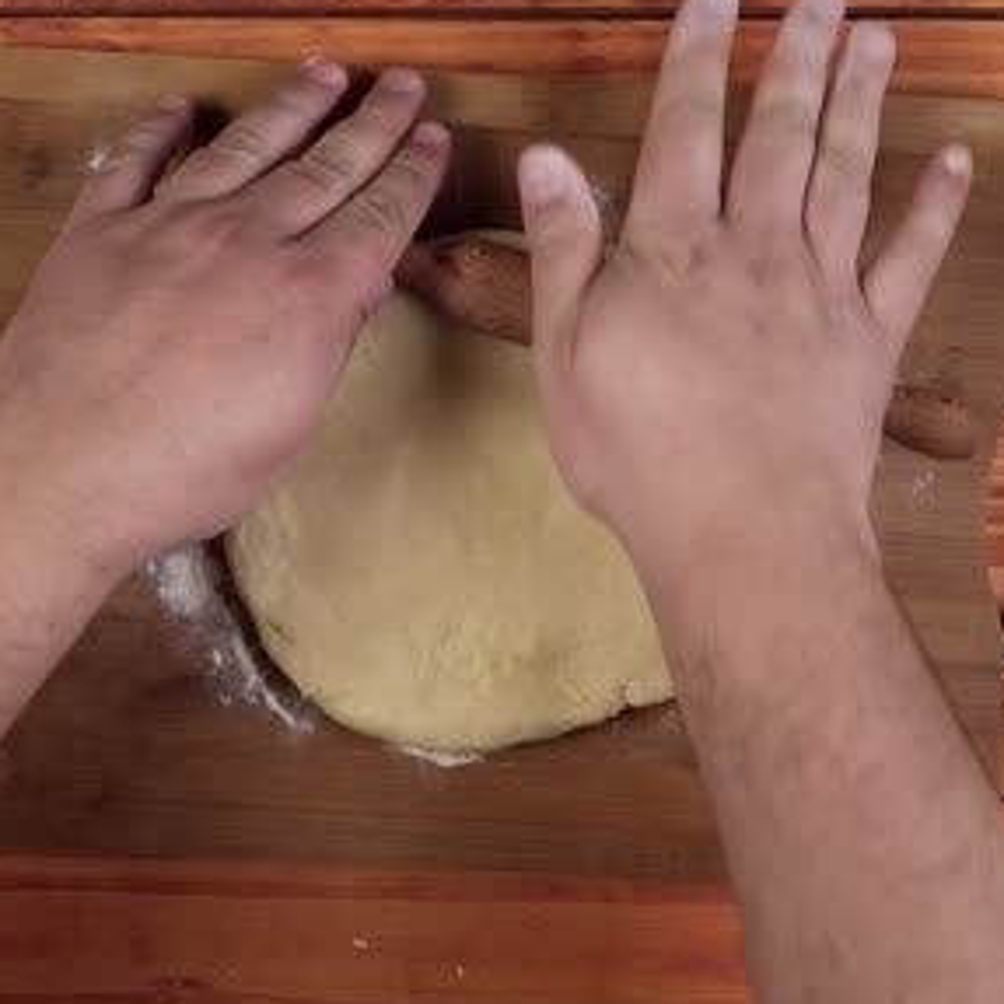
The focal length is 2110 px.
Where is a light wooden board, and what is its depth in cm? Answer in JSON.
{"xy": [369, 792], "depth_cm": 72.3}
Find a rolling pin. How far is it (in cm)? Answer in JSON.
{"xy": [508, 313], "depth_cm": 69.1}
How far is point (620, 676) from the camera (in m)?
0.72
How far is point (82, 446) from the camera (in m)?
0.65
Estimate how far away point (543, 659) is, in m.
0.72
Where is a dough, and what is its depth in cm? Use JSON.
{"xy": [442, 557], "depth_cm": 71.5}
